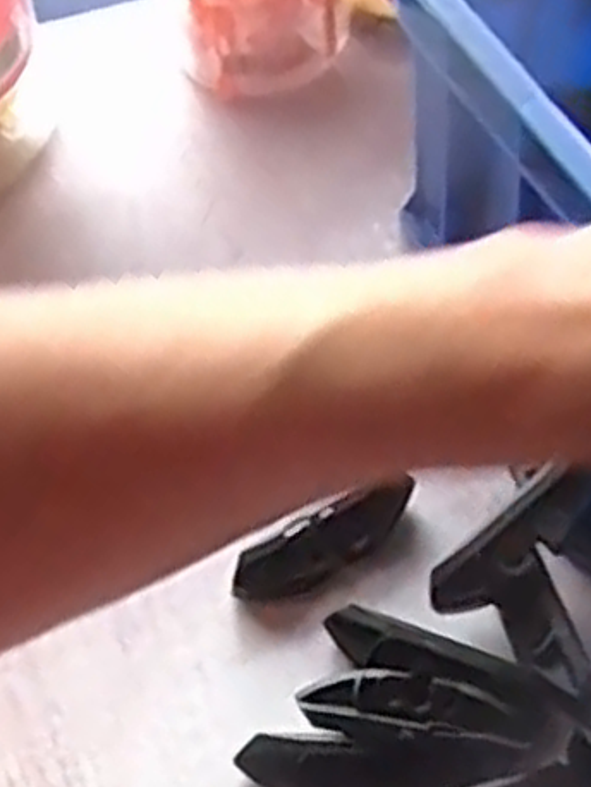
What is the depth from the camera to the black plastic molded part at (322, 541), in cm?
40.2
